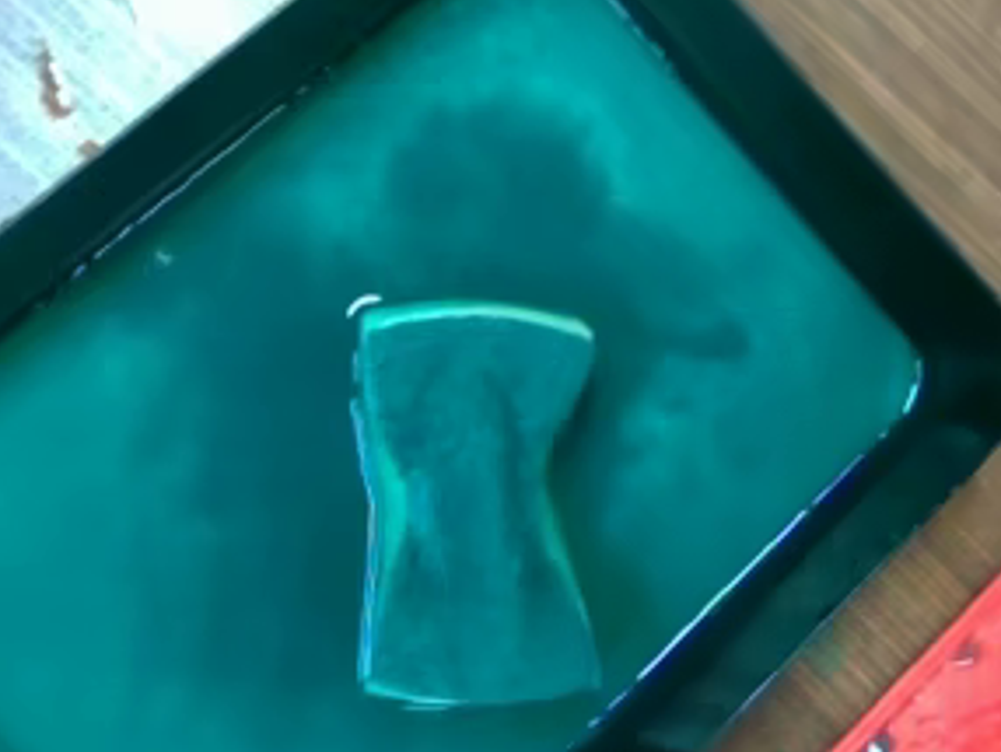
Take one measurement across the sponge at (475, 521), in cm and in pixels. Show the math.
True size ≈ 9.0 cm
Edge pixels: (473, 305), (477, 704)
Size in pixels = √((477 − 473)² + (704 − 305)²) = 399 px
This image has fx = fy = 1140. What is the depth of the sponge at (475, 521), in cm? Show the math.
Distance from the camera = focal length × true size / size in pixels = 1140 × 9.0 / 399 = 25.7 cm
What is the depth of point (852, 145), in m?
0.277
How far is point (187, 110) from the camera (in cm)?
26.5
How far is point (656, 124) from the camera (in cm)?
30.7
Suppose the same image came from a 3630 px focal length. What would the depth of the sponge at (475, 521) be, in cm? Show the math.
Distance from the camera = focal length × true size / size in pixels = 3630 × 9.0 / 399 = 81.9 cm
